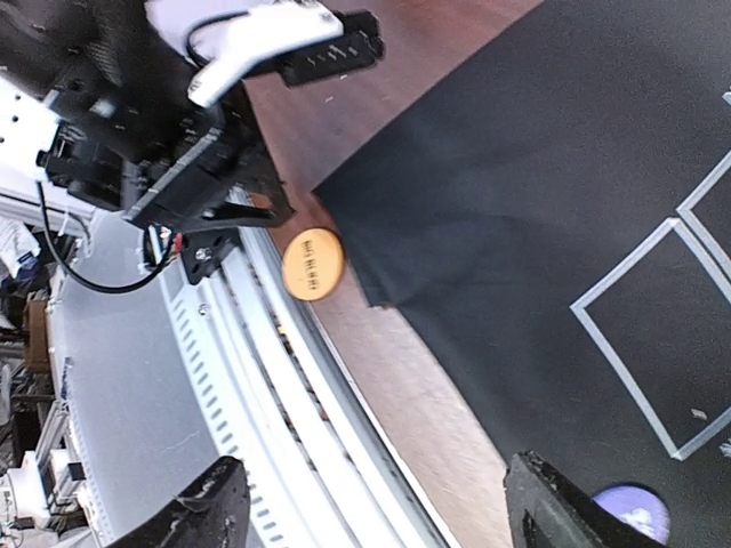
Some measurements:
(1) What's the distance from my viewpoint to pixel (540,265)?
[1] 267 mm
[2] 182 mm
[3] 574 mm
[4] 391 mm
Solution: 2
(2) What's the length of the vector from pixel (414,298) to pixel (71,26)?
[1] 293 mm
[2] 138 mm
[3] 201 mm
Solution: 3
(3) Which of pixel (184,70) and pixel (414,298) is at the front, depth-wise?
[1] pixel (184,70)
[2] pixel (414,298)
Solution: 1
